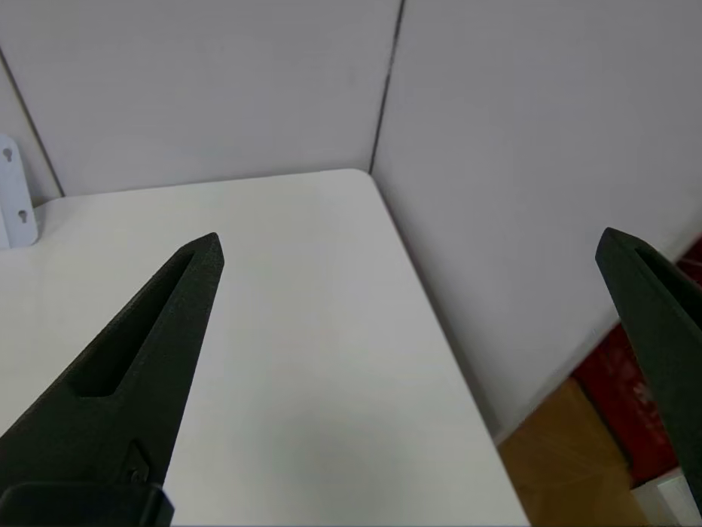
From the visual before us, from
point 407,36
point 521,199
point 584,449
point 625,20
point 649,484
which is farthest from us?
point 584,449

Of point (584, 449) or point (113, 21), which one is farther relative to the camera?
point (584, 449)

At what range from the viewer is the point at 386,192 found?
0.69 m

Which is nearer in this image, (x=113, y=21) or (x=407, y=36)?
(x=113, y=21)

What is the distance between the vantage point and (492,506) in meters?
0.43

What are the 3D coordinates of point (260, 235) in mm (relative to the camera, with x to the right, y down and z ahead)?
(-110, -34, 610)

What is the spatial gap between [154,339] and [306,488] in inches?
15.24

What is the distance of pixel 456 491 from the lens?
17.34 inches

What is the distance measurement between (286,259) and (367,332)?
0.443ft

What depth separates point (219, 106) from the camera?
23.00 inches

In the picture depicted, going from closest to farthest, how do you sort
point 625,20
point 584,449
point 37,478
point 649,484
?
1. point 37,478
2. point 625,20
3. point 649,484
4. point 584,449

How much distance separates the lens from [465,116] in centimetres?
47.5

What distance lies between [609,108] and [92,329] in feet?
1.65

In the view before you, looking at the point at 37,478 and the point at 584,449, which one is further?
the point at 584,449

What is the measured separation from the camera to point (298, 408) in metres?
0.48

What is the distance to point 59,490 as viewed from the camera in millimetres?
63

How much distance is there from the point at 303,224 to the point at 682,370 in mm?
561

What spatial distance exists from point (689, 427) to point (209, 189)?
62.8cm

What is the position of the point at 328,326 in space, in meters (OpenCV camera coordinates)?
(-0.024, 0.069, 0.538)

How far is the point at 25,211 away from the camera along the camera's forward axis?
1.822ft

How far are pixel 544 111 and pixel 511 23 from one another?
0.255ft

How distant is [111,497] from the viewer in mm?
63

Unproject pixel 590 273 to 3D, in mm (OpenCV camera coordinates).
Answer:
(183, 7, 367)
